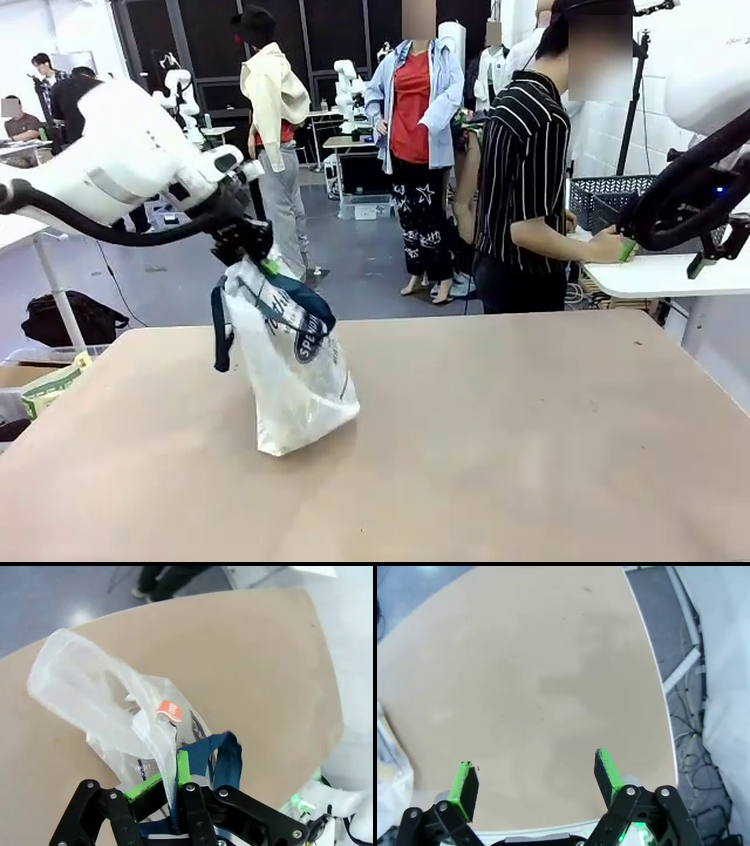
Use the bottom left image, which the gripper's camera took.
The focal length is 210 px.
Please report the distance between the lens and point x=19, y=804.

Roughly 11 in.

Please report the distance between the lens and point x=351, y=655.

Roughly 39 in.

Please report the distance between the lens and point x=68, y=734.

Roughly 12 in.

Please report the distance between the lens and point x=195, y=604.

Roughly 16 in.

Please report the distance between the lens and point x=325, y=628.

Roughly 43 in.

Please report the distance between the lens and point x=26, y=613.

Roughly 36 in.

